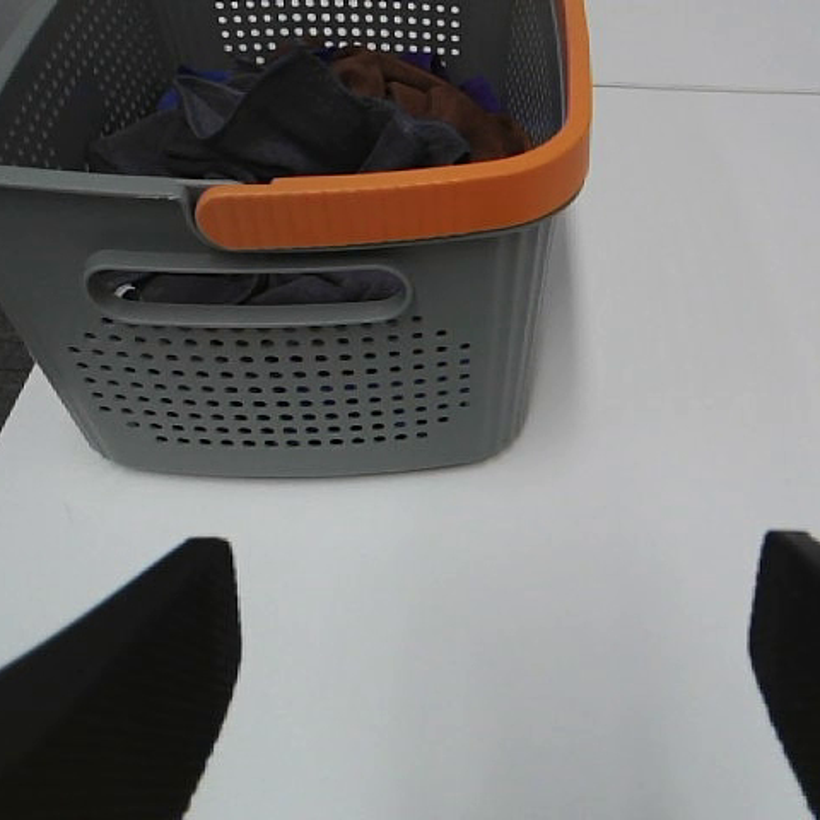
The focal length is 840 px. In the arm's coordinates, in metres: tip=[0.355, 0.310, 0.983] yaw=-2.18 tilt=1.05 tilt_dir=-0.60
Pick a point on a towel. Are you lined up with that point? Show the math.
Towel: at (284, 117)
Where the gripper would land if lowered vertically: below the picture
Offset right in the picture ≈ -0.105 m
Offset up in the picture ≈ 0.322 m
Picture right, in the arm's axes = (cos(yaw), sin(yaw)) = (cos(-2.18), sin(-2.18)) = (-0.572, -0.820)
Picture up, in the arm's axes = (-sin(yaw), cos(yaw)) = (0.820, -0.572)
Move = offset right * picture right + offset up * picture up = -0.105 * (-0.572, -0.820) + 0.322 * (0.820, -0.572) = (0.324, -0.098) m
Goal = tip + move = (0.355, 0.310) + (0.324, -0.098) = (0.679, 0.212) m
Length of the move = sqrt(0.324^2 + (-0.098)^2) = 0.338 m
Lined up (within 0.02 m)? 0.338 >= 0.02, so no
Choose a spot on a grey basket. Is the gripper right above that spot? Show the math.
Grey basket: at (294, 385)
Where the gripper would land if lowered vertically: below the picture
Offset right in the picture ≈ -0.084 m
Offset up in the picture ≈ 0.178 m
Picture right, in the arm's axes = (cos(yaw), sin(yaw)) = (cos(-2.18), sin(-2.18)) = (-0.572, -0.820)
Picture up, in the arm's axes = (-sin(yaw), cos(yaw)) = (0.820, -0.572)
Move = offset right * picture right + offset up * picture up = -0.084 * (-0.572, -0.820) + 0.178 * (0.820, -0.572) = (0.194, -0.033) m
Goal = tip + move = (0.355, 0.310) + (0.194, -0.033) = (0.549, 0.277) m
Length of the move = sqrt(0.194^2 + (-0.033)^2) = 0.197 m
Lined up (within 0.02 m)? 0.197 >= 0.02, so no
